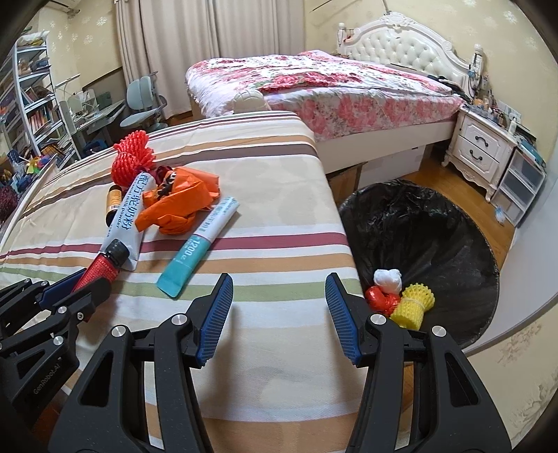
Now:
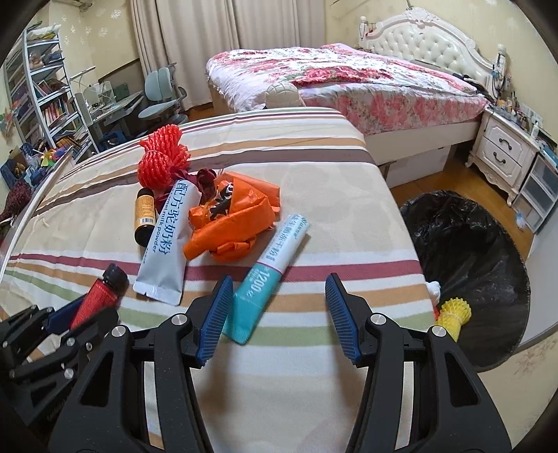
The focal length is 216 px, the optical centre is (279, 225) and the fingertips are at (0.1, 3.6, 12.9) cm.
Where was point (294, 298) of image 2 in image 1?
[220, 262]
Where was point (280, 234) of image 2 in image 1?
[212, 211]
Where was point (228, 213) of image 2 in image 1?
[170, 194]
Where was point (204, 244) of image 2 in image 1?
[150, 217]
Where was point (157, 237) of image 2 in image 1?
[120, 216]
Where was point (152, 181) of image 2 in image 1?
[123, 178]
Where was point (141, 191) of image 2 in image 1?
[113, 186]
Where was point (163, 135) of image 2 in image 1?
[132, 139]
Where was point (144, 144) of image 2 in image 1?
[117, 148]
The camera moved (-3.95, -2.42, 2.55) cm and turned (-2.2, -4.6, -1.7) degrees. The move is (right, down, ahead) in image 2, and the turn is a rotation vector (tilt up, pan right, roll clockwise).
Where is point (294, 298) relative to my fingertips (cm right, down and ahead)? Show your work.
Same point in image 1: (220, 262)
Lens distortion: too large to triangulate
Depth: about 12.3 cm
Right of the camera: about 0.9 cm
Down from the camera: about 4.4 cm
From the fingertips = (right, down, depth) - fingertips = (0.9, 4.4, 12.3) - (0.1, 3.6, 12.9) = (0.8, 0.8, -0.6) cm
Between the fingers? yes
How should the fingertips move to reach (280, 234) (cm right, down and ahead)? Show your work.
Same point in image 1: (212, 211)
Lens distortion: small
Corrected for the turn = (212, 211) rotated by (2.2, 4.6, 1.7) degrees = (231, 201)
Disparity in x = 231 - 280 = -49 px
Pixels from centre = 231 - 279 = -48 px
Depth = (focal length * move right - pixels from centre * move ahead) / disparity = (216 * (-3.95) - (-48) * 2.55) / (-49) = (-853.2 - (-122.4)) / (-49) = -730.8 / (-49) = 14.9 cm
Right of the camera = (x - centre x) * depth / focal length = (280 - 279) * 14.9 / 216 = 0.1 cm
Down from the camera = (y - centre y) * depth / focal length = (234 - 225) * 14.9 / 216 = 0.6 cm
From the fingertips = (right, down, depth) - fingertips = (0.1, 0.6, 14.9) - (0.1, 3.6, 12.9) = (0.0, -3.0, 2.0) cm
Between the fingers? no
